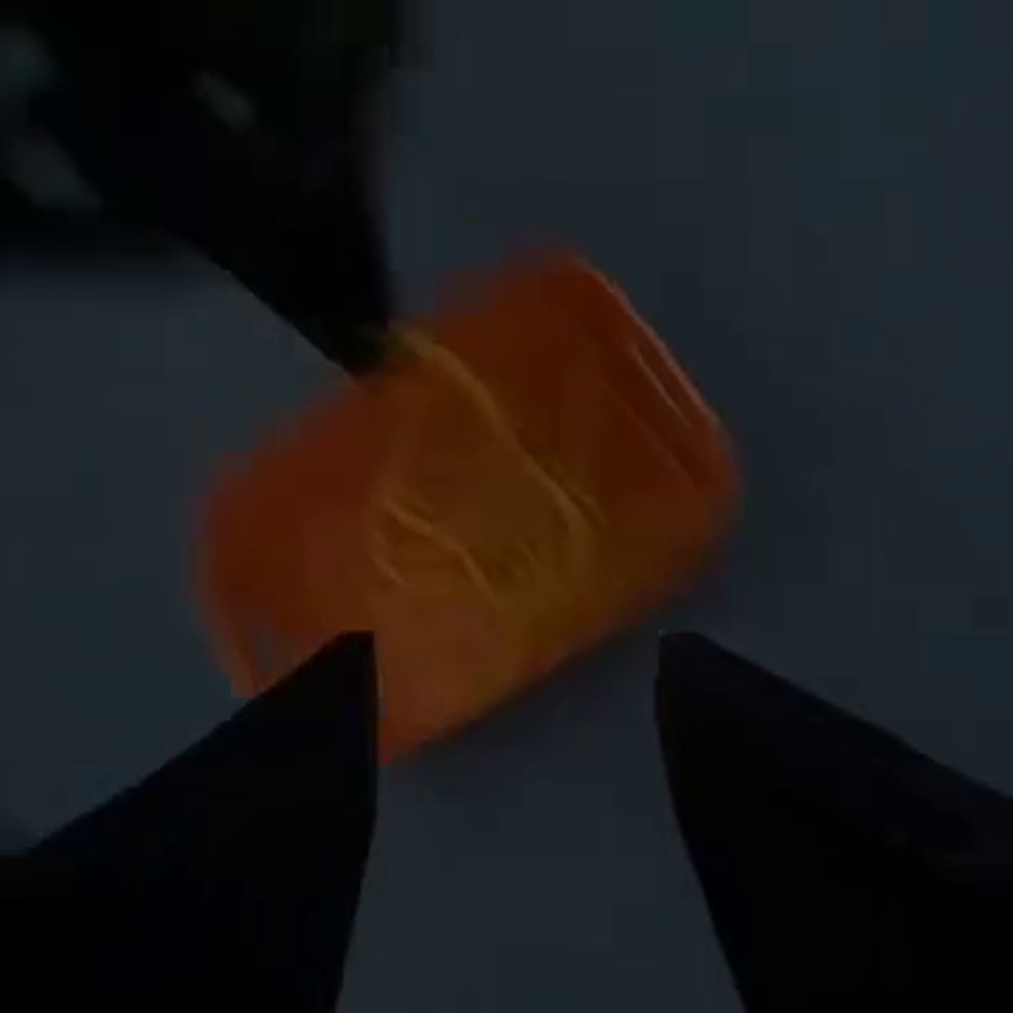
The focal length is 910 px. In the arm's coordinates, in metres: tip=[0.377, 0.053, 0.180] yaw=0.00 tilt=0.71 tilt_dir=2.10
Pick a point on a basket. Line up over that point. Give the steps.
Basket: at (476, 507)
Going straight down, the gripper lands at: (723, 708)
Error right in the image ≈ -0.073 m
Error up in the image ≈ 0.066 m
Image right, in the arm's axes = (cos(yaw), sin(yaw)) = (cos(0.00), sin(0.00)) = (1.000, 0.000)
Image up, in the arm's axes = (-sin(yaw), cos(yaw)) = (0.000, 1.000)
Move = error right · image right + error up · image up = -0.073 · (1.000, 0.000) + 0.066 · (0.000, 1.000) = (-0.073, 0.066) m
New position = tip + move = (0.377, 0.053) + (-0.073, 0.066) = (0.304, 0.119) m
Length of the move = √((-0.073)² + 0.066²) = 0.098 m
Lined up before the move (within 0.02 m)? 0.098 ≥ 0.02, so no
